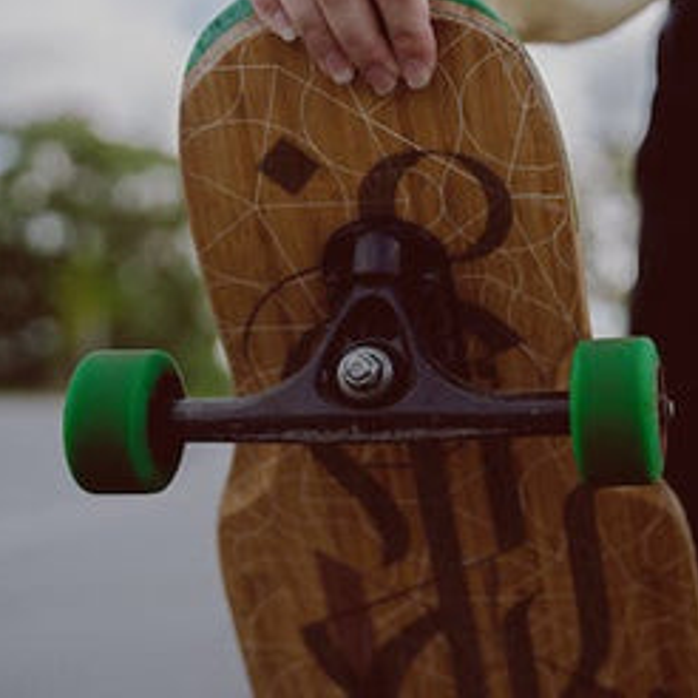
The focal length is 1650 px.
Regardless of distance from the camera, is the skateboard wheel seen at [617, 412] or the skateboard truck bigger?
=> The skateboard truck.
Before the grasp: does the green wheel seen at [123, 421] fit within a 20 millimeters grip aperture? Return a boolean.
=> False
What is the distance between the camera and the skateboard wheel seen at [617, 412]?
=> 721 millimeters.
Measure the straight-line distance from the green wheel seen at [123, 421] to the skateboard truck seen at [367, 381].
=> 112 millimeters.
